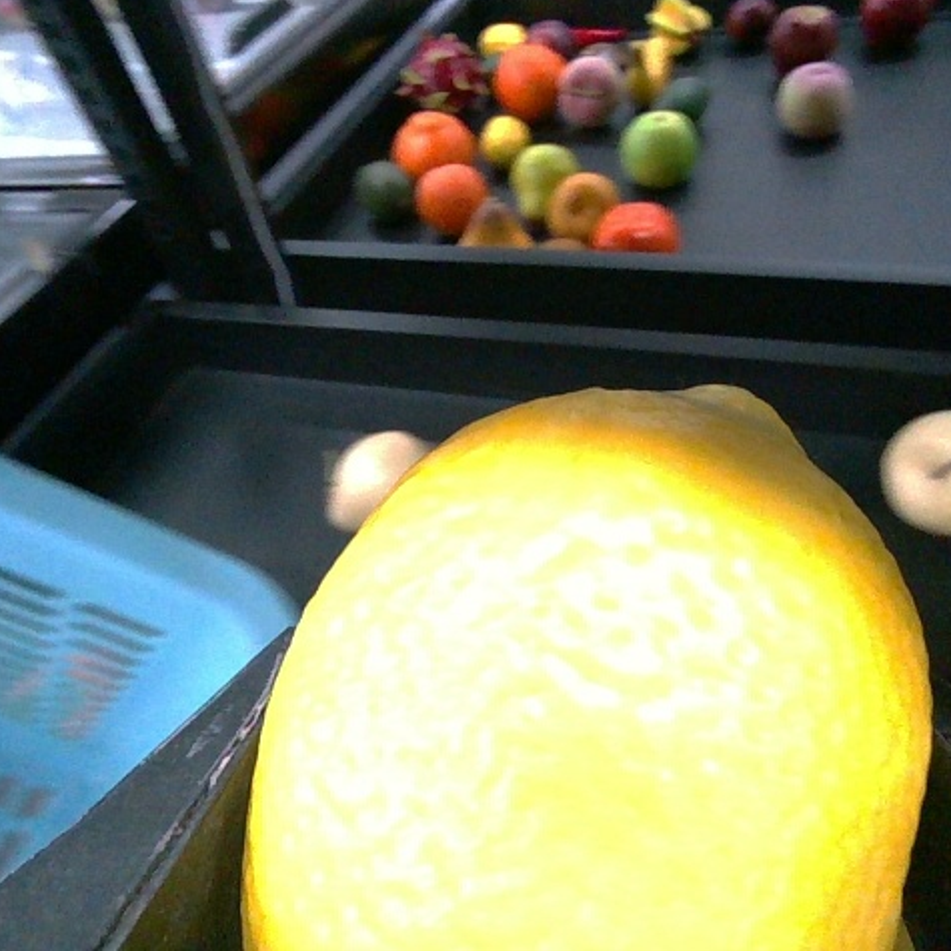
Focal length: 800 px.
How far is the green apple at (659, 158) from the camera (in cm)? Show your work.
Physical size ≈ 8.3 cm
Edges: (659, 111), (659, 189)
Apparent size = 189 − 111 = 78 px
Depth = focal length × physical size ÷ apparent size = 800 × 8.3 ÷ 78 = 85.1 cm
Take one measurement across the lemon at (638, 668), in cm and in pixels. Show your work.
Physical size ≈ 5.8 cm
Edges: (283, 668), (925, 668)
Apparent size = 925 − 283 = 642 px
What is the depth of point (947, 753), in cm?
7.5
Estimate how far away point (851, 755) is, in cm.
6.1
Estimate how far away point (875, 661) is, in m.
0.065
